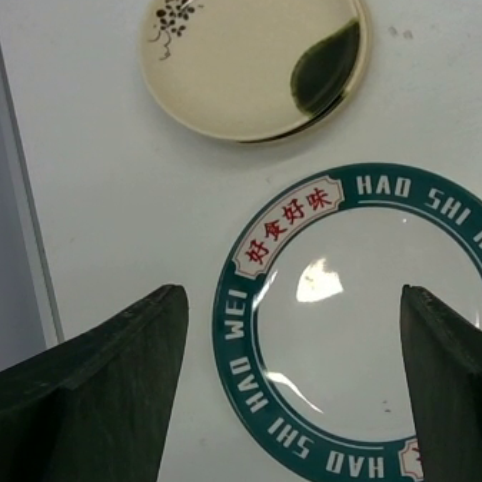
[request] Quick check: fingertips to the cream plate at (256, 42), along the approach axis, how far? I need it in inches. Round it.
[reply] 11
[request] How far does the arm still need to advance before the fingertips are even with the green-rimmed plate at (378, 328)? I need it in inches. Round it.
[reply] 4
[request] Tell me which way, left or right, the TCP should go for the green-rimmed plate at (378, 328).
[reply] right
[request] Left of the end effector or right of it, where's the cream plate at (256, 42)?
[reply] left
